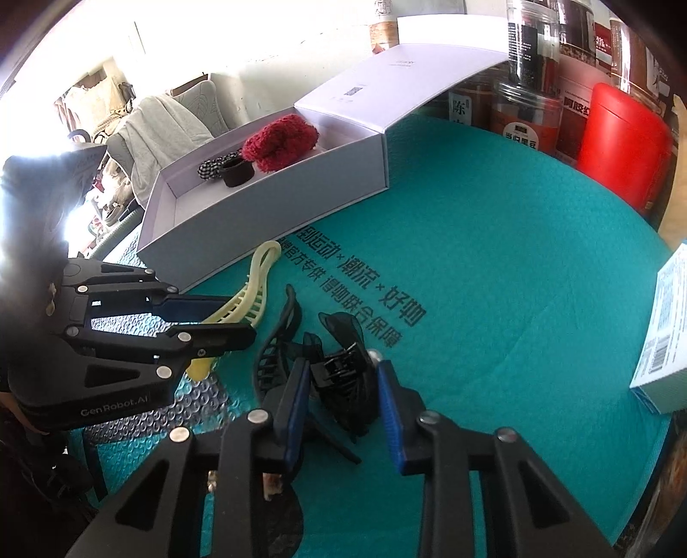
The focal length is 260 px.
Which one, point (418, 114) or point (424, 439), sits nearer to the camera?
point (424, 439)

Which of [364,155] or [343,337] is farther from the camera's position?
[364,155]

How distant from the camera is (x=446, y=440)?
65 millimetres

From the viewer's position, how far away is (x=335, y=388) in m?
0.121

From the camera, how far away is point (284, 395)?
9.1 centimetres

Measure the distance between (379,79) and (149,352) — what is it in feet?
1.120

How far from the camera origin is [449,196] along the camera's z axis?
0.681 ft

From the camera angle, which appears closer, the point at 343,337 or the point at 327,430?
the point at 327,430

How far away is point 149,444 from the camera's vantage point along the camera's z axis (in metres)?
0.125

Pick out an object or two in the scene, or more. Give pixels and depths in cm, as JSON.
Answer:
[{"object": "black bow clip", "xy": [343, 378], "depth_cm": 12.2}]

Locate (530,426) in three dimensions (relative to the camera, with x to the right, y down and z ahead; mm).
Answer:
(100, 69, 100)

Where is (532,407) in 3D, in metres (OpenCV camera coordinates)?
(0.103, 0.060, 0.105)

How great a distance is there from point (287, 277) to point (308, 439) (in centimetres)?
11.3

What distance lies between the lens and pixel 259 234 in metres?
0.203

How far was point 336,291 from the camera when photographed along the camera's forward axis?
173mm

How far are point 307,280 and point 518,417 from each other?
159 mm

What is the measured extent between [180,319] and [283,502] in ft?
0.406

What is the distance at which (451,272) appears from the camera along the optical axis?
0.539ft
